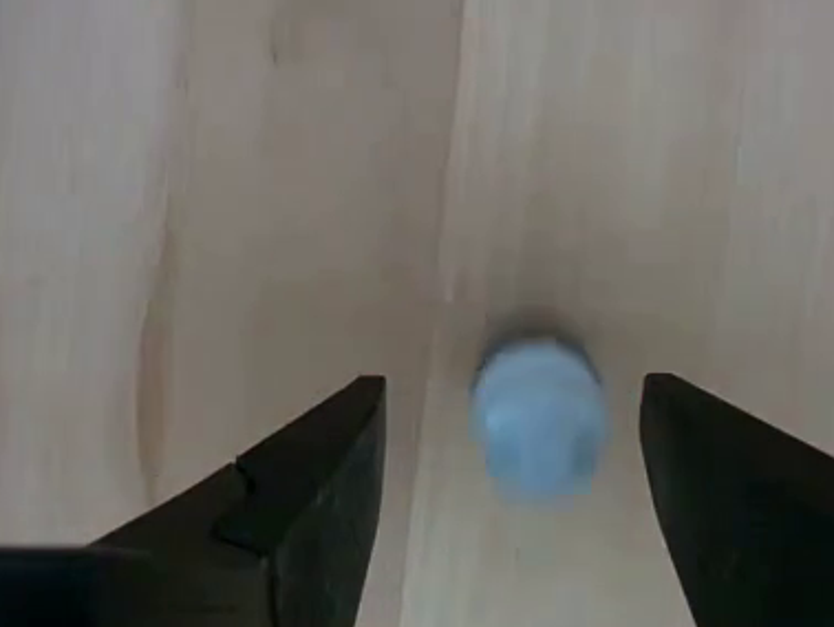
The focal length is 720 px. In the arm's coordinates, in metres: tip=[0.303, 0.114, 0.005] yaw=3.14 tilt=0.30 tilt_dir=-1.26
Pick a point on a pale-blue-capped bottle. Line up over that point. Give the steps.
Pale-blue-capped bottle: pixel (535, 413)
Where the gripper would land: (522, 406)
Offset right in the image ~ 0.002 m
Offset up in the image ~ 0.003 m
Image right, in the arm's axes = (cos(yaw), sin(yaw)) = (cos(3.14), sin(3.14)) = (-1.000, 0.002)
Image up, in the arm's axes = (-sin(yaw), cos(yaw)) = (-0.002, -1.000)
Move = offset right * image right + offset up * image up = 0.002 * (-1.000, 0.002) + 0.003 * (-0.002, -1.000) = (-0.002, -0.003) m
Target = tip + move = (0.303, 0.114) + (-0.002, -0.003) = (0.301, 0.111) m
Length of the move = sqrt((-0.002)**2 + (-0.003)**2) = 0.004 m
Lined up before moving (within 0.02 m)? 0.004 < 0.02, so yes
